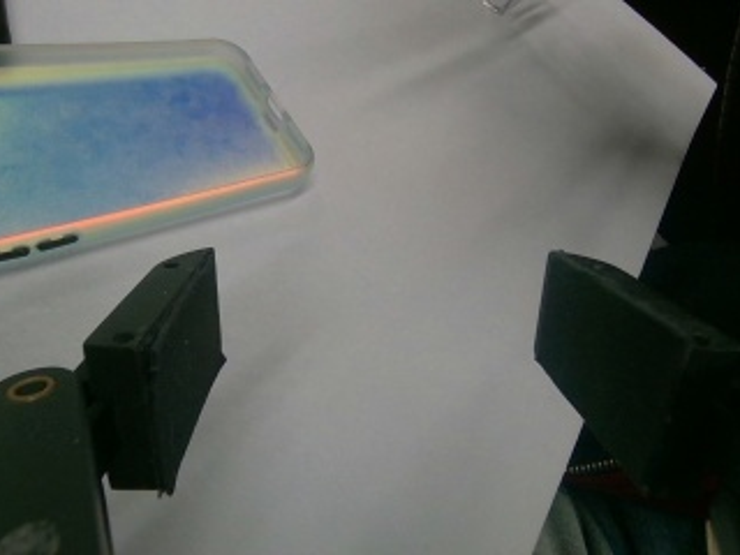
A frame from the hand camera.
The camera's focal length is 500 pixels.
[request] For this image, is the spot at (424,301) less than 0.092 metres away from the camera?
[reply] No
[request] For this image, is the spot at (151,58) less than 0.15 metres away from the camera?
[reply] No
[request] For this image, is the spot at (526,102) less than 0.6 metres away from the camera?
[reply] Yes
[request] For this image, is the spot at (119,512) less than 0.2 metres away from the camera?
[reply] Yes
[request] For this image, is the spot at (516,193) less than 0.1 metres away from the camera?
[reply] No
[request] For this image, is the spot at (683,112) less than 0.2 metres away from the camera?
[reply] No
